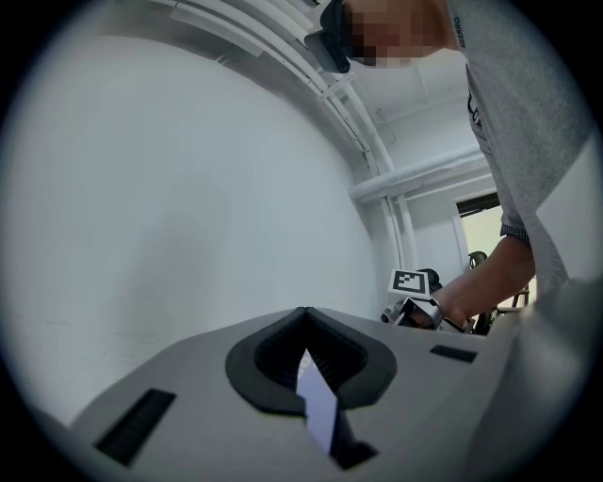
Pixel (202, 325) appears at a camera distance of 0.339 metres.
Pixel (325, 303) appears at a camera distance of 0.790 metres.
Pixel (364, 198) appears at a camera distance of 1.508 metres.
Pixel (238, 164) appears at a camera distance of 0.573 metres.
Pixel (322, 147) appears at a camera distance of 1.276 metres.
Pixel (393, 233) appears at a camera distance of 1.411 metres.
